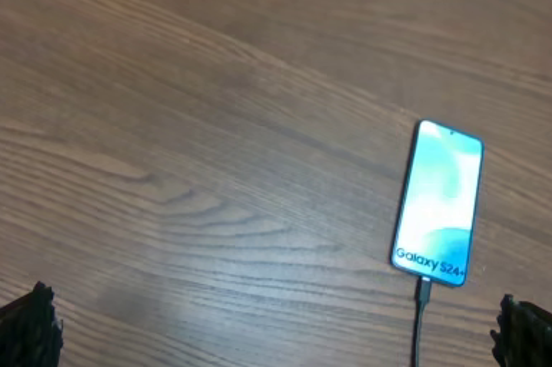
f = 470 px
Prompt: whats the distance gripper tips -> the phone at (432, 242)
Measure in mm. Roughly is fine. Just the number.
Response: 377

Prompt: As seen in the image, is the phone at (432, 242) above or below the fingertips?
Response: above

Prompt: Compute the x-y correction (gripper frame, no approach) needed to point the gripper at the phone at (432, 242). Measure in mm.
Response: 142 to the right, 196 down

